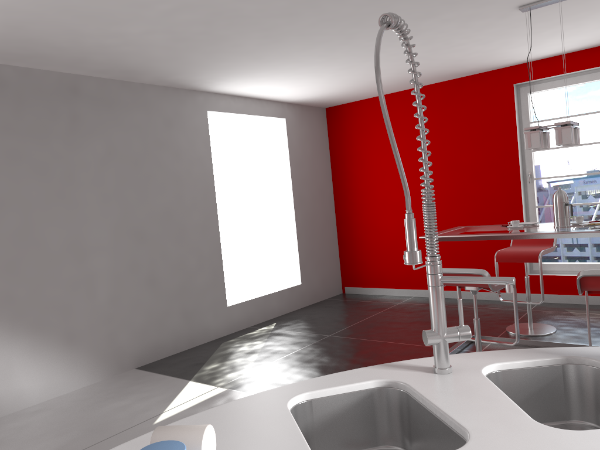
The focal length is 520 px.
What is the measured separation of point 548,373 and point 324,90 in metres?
5.01

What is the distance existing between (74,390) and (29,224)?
139 cm

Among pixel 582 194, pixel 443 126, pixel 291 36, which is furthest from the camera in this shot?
pixel 443 126

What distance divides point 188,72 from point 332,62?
1.31m

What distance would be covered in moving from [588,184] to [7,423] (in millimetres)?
5668

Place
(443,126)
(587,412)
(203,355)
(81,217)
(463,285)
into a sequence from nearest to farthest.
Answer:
(587,412) → (463,285) → (81,217) → (203,355) → (443,126)

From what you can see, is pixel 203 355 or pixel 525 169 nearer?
pixel 203 355

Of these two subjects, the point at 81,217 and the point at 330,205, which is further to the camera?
the point at 330,205

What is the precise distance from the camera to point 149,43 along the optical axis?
3751 mm

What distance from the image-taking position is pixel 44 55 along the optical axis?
380 centimetres

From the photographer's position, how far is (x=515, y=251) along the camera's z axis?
15.1 ft

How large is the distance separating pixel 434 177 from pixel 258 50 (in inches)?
119

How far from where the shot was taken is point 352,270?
23.6ft

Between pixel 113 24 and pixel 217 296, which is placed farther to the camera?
pixel 217 296

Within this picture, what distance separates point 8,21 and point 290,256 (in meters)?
4.24

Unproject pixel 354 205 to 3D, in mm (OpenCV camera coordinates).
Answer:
(738, -267, 7074)

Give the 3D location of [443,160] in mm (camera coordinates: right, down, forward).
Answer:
(1720, -777, 6237)

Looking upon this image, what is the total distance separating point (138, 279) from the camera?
4.75 metres

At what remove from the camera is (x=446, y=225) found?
629 cm

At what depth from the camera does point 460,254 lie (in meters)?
6.22

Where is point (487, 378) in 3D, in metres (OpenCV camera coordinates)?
(0.48, 0.39, 1.32)

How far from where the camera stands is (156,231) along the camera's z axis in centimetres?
492

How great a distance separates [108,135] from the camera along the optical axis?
15.0 feet
